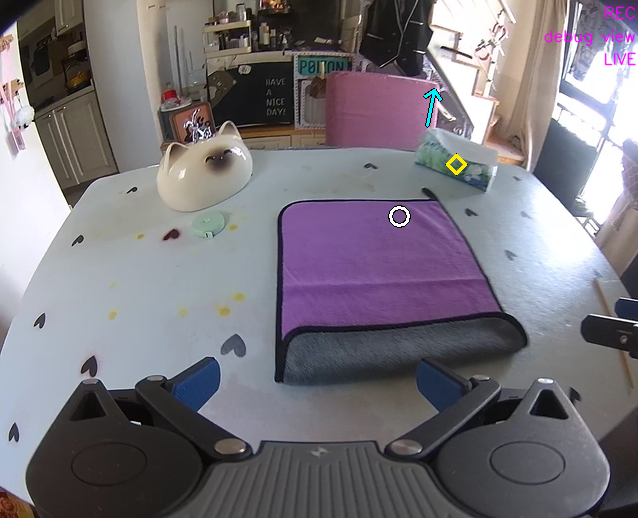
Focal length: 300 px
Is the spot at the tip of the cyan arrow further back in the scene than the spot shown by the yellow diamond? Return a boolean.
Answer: true
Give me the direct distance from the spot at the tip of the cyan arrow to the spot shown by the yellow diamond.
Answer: approx. 148.9 centimeters
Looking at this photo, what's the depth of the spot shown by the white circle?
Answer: approx. 44.9 centimeters
